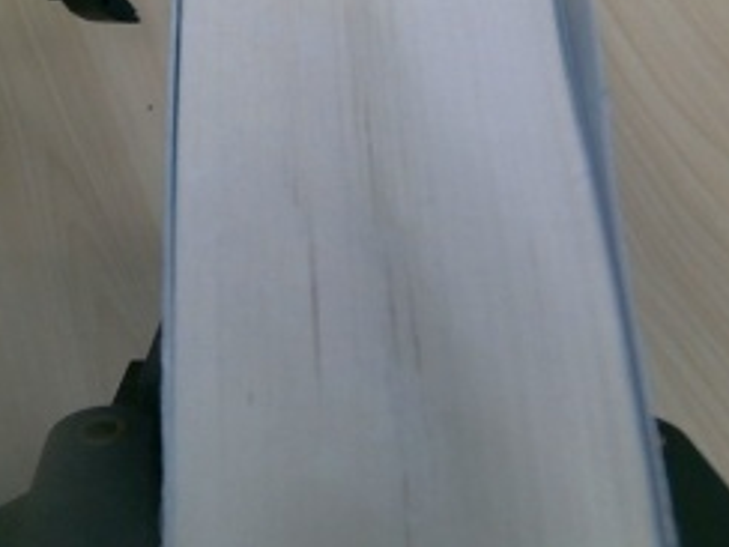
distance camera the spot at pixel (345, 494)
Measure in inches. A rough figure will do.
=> 3 inches
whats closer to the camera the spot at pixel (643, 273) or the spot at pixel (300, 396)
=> the spot at pixel (300, 396)
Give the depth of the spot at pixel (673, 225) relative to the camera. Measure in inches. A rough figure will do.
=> 13 inches
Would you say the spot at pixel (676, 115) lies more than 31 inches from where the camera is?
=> no
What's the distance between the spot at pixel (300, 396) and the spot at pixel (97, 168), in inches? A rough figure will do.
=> 11 inches
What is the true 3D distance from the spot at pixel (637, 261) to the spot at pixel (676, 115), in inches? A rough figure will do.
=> 3 inches
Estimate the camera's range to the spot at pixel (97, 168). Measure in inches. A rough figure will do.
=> 12 inches
